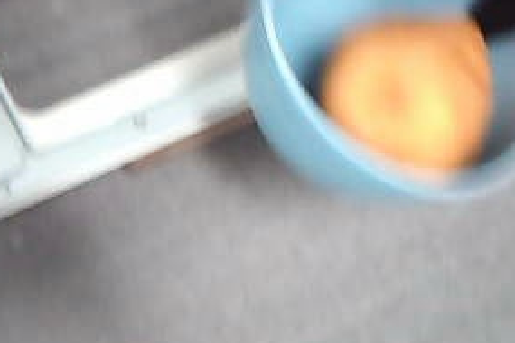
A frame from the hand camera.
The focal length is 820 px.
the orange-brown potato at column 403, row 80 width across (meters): 0.072
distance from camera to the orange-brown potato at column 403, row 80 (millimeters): 341
